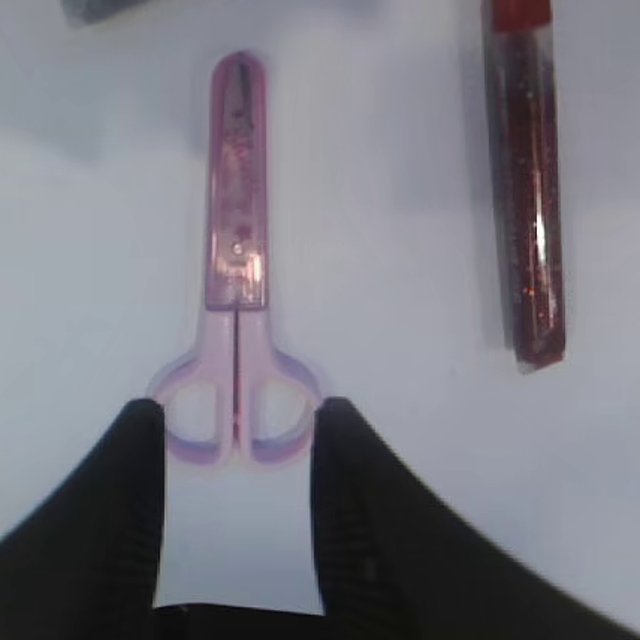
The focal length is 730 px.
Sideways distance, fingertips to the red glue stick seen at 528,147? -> Right 7.5 cm
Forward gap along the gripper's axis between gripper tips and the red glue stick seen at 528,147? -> Around 8.8 cm
